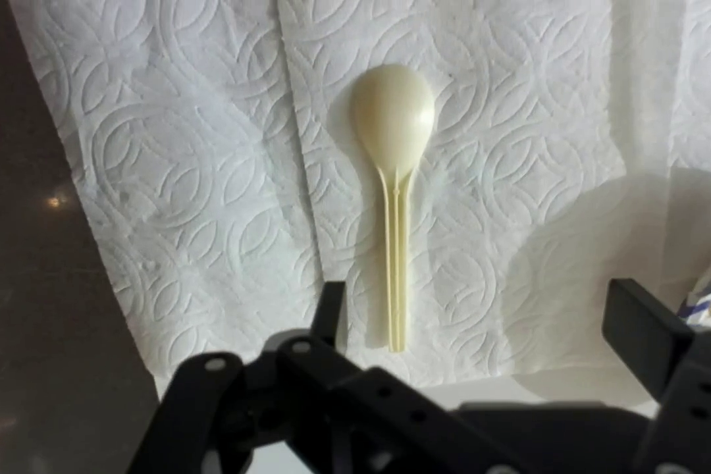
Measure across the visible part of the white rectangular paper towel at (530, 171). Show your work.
Actual span ≈ 17.8 cm
Edge pixels: (311, 197), (664, 156)
Span in pixels = √((664 - 311)² + (197 - 156)²) = 355 px
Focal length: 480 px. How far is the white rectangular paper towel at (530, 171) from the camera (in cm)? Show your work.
Distance = focal length × actual span / span in pixels = 480 × 17.8 / 355 = 24.1 cm
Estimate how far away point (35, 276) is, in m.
1.034
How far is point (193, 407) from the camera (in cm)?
9.4
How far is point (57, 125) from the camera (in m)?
0.226
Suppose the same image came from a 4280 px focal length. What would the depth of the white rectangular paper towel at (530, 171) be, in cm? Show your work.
Distance = focal length × actual span / span in pixels = 4280 × 17.8 / 355 = 214.6 cm
